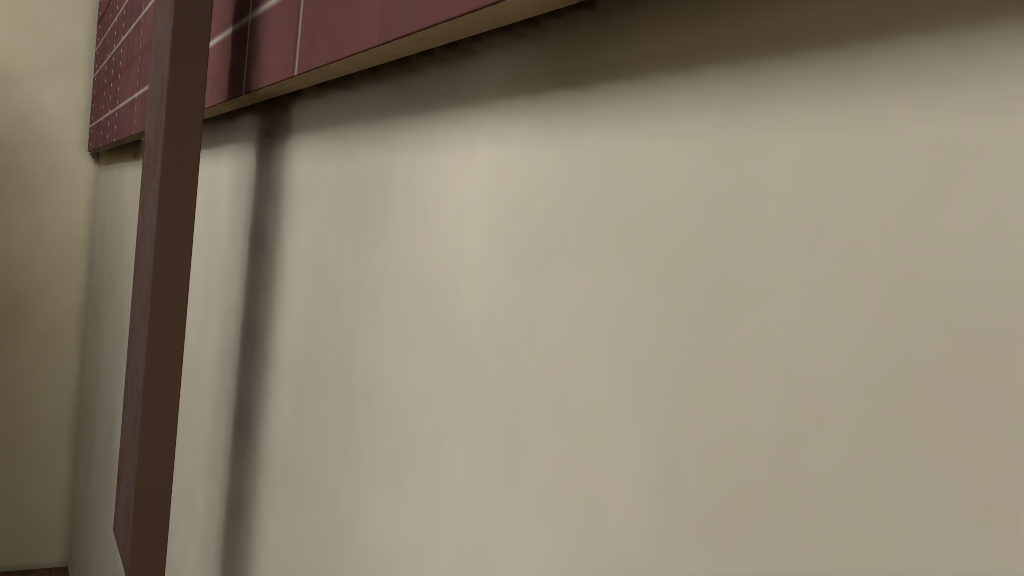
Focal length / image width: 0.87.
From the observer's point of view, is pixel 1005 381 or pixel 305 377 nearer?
pixel 1005 381

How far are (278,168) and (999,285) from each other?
878 millimetres

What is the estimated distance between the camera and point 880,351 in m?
0.310

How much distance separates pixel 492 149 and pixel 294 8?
395mm

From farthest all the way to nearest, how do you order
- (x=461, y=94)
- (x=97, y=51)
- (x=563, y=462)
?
(x=97, y=51), (x=461, y=94), (x=563, y=462)

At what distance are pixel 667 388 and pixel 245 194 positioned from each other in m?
0.889

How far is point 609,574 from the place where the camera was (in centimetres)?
43.7

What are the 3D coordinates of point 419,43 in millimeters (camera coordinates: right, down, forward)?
(-65, -171, 626)

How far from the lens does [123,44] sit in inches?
91.35

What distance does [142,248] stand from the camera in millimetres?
1040

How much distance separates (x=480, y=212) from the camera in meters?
0.581

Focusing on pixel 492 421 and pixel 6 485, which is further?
pixel 6 485

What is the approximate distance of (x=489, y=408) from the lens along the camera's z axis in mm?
554

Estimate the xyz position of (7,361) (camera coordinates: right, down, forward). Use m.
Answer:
(-1.800, 0.262, 3.191)

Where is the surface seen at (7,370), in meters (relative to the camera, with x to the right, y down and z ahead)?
(-1.802, 0.295, 3.194)

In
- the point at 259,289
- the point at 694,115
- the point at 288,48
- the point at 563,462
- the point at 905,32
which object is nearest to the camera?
the point at 905,32

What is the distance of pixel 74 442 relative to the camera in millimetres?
3325

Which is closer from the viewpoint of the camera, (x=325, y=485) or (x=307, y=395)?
(x=325, y=485)

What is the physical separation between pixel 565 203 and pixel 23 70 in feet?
10.585

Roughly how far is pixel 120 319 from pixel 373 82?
6.011ft

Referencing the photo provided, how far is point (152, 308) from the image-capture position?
96.6cm

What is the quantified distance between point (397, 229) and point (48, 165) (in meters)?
2.959

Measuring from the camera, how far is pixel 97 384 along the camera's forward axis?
9.134 ft
